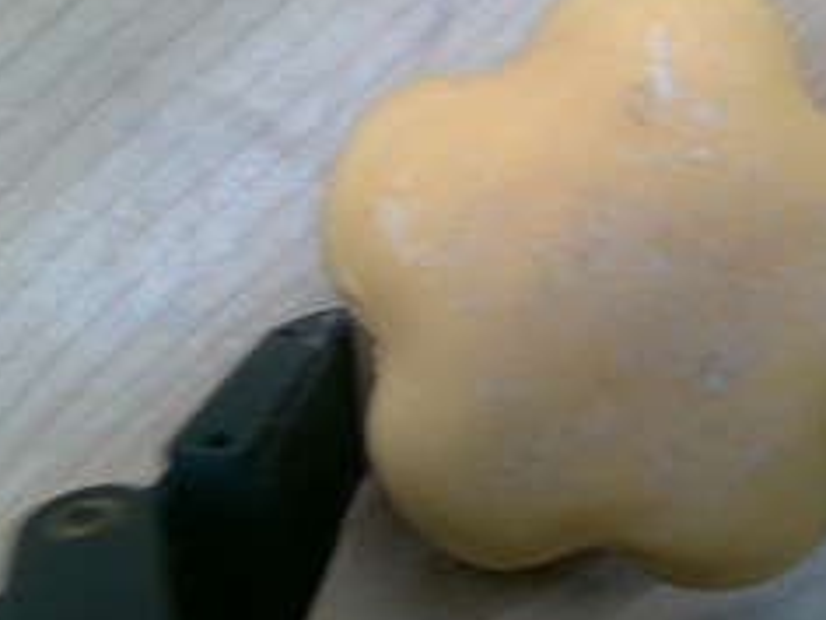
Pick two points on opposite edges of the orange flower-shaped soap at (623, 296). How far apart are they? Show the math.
True size ≈ 5.1 cm
Opposite edges: (403, 512), (816, 108)
Apparent size = sqrt((816 - 403)^2 + (512 - 108)^2) = 578 px
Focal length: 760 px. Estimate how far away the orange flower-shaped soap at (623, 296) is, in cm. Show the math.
Depth = focal length * true size / apparent size = 760 * 5.1 / 578 = 6.7 cm
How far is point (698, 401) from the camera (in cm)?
6.5
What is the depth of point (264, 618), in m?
0.067
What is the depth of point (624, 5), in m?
0.065
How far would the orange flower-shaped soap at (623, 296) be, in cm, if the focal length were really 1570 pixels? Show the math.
Depth = focal length * true size / apparent size = 1570 * 5.1 / 578 = 13.9 cm
